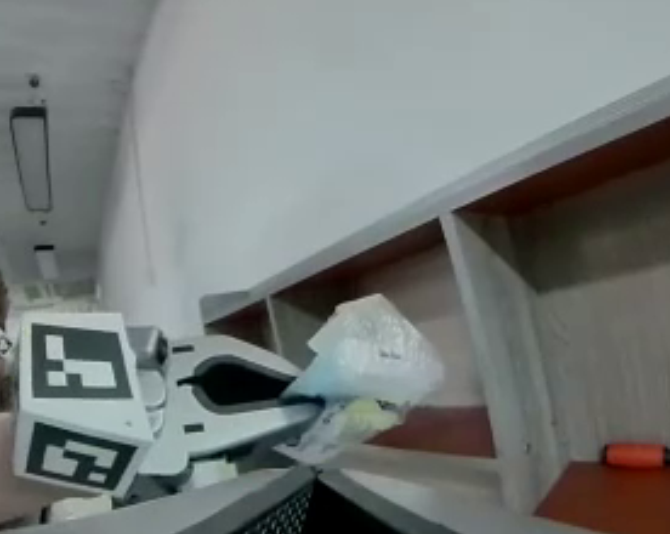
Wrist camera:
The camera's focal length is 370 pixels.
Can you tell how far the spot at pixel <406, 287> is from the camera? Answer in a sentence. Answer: That's 485mm.
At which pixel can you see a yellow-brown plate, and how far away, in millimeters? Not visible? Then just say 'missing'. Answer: missing
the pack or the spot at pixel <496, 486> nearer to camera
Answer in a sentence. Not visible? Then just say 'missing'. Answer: The pack is nearer the lens.
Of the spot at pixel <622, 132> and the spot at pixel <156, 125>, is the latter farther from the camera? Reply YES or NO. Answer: YES
